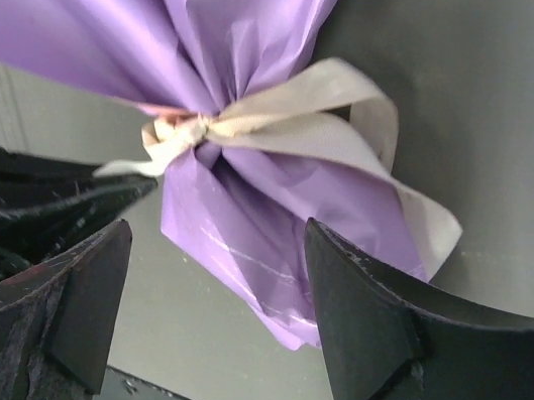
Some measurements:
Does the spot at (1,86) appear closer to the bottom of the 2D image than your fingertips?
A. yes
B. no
B. no
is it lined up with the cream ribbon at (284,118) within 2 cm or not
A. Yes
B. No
B. No
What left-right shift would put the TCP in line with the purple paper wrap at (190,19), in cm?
Left 1.0 cm.
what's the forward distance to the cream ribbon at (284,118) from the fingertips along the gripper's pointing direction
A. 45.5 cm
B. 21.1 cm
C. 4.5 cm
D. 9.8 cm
C. 4.5 cm
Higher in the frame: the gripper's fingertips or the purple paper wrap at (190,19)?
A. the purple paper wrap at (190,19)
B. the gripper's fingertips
A. the purple paper wrap at (190,19)
